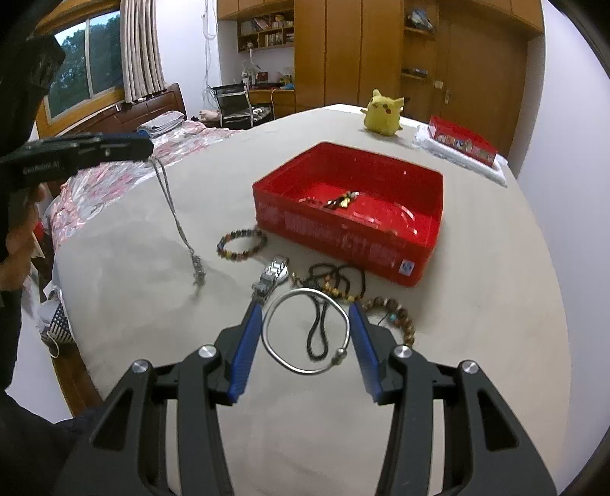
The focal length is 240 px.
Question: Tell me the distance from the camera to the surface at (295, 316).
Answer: 24.2cm.

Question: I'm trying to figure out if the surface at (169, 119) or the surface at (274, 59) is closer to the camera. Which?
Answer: The surface at (169, 119).

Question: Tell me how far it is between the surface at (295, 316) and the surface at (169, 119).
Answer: 249.9cm.

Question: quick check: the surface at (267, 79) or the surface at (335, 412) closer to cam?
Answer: The surface at (335, 412).

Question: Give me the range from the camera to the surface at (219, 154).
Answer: 58.3cm.

